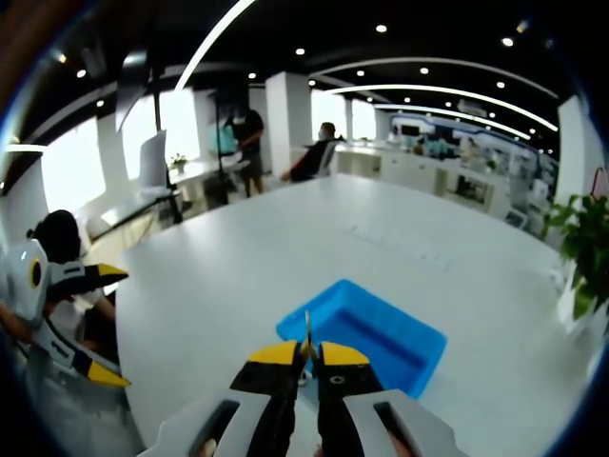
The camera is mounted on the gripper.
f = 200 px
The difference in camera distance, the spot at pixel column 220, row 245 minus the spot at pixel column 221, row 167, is -94 centimeters.
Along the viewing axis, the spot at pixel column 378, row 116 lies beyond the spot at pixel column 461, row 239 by 366 centimeters.
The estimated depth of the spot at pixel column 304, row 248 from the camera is 45 centimeters.
